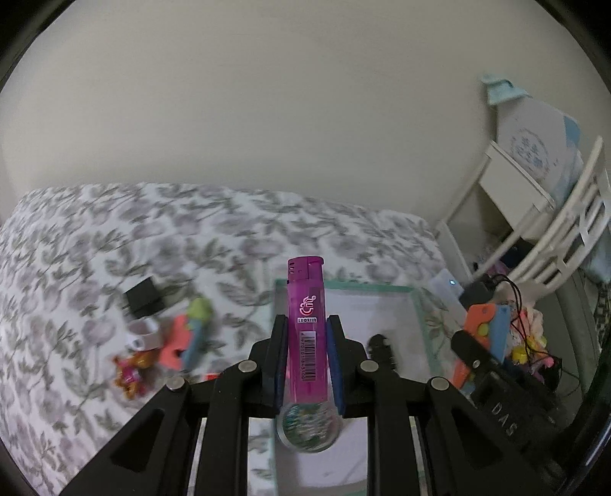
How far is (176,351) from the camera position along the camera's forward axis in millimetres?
235

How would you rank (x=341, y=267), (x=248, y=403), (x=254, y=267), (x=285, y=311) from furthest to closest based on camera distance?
(x=341, y=267) > (x=254, y=267) > (x=285, y=311) > (x=248, y=403)

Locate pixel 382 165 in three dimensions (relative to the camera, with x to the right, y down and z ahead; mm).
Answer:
(169, -210, 459)

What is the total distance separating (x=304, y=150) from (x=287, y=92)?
0.412 feet

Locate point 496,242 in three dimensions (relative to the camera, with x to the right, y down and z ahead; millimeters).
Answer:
(680, -72, 624)

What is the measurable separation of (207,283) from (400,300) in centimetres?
30.6

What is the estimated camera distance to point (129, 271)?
29.4cm

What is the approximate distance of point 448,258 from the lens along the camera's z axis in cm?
54.4

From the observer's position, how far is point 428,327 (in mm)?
354

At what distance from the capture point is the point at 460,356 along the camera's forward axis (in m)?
0.133

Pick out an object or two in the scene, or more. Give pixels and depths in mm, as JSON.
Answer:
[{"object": "green-rimmed tray", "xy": [418, 305], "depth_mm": 347}, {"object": "purple lighter", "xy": [306, 328], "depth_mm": 115}]

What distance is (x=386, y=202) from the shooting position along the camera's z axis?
1.742 ft

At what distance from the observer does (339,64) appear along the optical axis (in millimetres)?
299

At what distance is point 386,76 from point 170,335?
21.19 inches

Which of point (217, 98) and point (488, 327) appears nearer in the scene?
point (488, 327)

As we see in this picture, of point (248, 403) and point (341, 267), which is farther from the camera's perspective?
point (341, 267)

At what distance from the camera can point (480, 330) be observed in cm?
13.3

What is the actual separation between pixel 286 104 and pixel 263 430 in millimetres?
500
